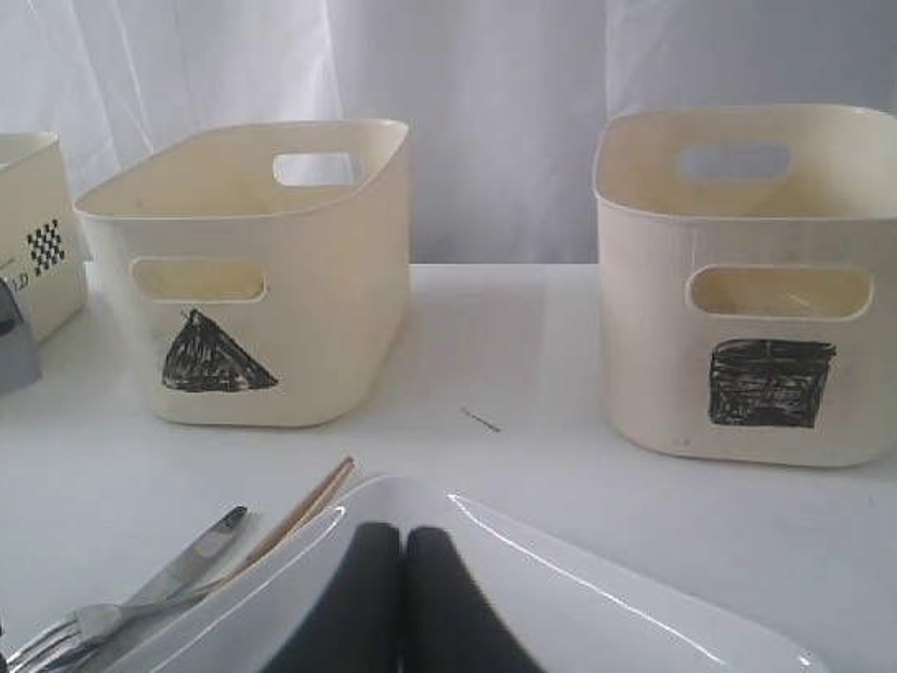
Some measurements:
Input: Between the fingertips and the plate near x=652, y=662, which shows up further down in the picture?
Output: the plate near x=652, y=662
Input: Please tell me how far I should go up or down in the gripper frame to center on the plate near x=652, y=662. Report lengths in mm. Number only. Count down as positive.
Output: +154
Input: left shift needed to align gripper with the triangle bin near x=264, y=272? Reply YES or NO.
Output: YES
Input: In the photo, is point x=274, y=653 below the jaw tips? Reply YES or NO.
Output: YES
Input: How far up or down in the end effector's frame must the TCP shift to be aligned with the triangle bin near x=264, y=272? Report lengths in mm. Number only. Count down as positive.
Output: +34
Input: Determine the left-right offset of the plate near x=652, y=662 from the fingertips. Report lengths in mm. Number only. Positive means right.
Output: +104
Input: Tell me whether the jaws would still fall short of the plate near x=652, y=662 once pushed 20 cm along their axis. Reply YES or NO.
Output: NO
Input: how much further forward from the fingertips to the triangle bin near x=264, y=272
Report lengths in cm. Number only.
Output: 34.5
